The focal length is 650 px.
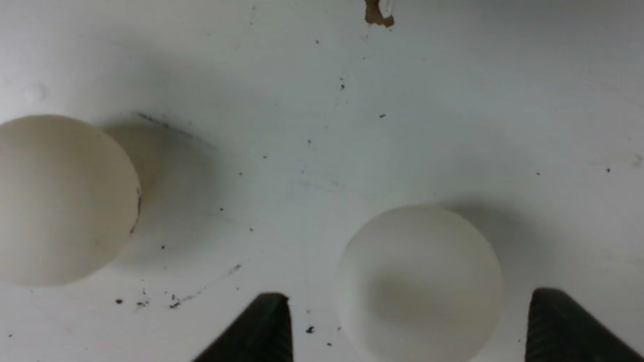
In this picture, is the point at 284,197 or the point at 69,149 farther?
the point at 284,197

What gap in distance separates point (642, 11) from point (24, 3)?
16.2 centimetres

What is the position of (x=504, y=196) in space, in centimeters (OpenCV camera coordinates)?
(4.9, 0.4, 17.2)

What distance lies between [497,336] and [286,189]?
70mm

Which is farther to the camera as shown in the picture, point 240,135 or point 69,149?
point 240,135

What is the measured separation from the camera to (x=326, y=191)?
174mm

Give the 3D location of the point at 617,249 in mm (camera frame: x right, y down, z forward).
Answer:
(80, 19, 171)

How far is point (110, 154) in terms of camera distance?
0.150 meters

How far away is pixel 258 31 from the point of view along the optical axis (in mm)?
173

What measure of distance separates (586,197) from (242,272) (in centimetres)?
9.5

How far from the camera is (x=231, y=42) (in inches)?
6.84

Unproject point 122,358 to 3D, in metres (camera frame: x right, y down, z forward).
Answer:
(-0.052, 0.047, 0.180)

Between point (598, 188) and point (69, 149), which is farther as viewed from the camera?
point (598, 188)

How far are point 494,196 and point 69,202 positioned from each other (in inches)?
4.05

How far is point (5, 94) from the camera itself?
7.00 inches

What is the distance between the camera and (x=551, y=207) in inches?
6.74

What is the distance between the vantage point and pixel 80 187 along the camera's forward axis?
0.471 feet

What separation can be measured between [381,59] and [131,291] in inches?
3.54

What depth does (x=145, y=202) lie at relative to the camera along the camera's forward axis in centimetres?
17.7

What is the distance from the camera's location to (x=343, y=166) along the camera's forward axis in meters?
0.174

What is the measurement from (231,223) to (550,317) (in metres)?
0.098
